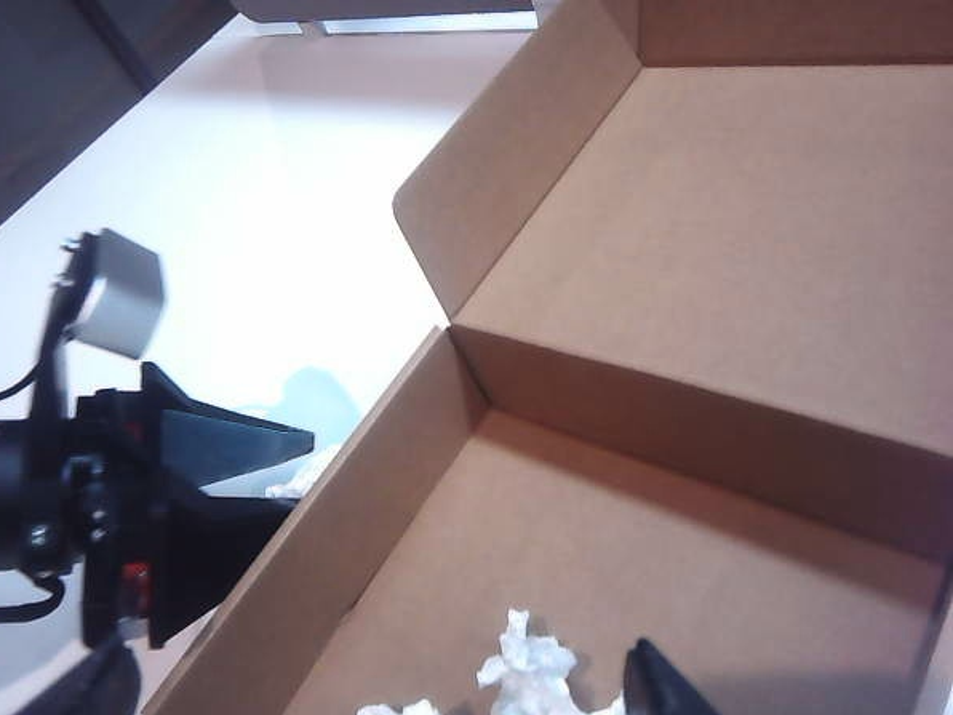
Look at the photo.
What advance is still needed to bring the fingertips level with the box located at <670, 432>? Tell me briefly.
Estimated 16.3 cm.
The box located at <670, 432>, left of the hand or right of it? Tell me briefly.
Right, judging by the image.
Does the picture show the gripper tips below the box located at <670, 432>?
Yes.
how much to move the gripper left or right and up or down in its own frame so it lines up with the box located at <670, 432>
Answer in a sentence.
The gripper should go 8.8 cm right and 7.8 cm down.
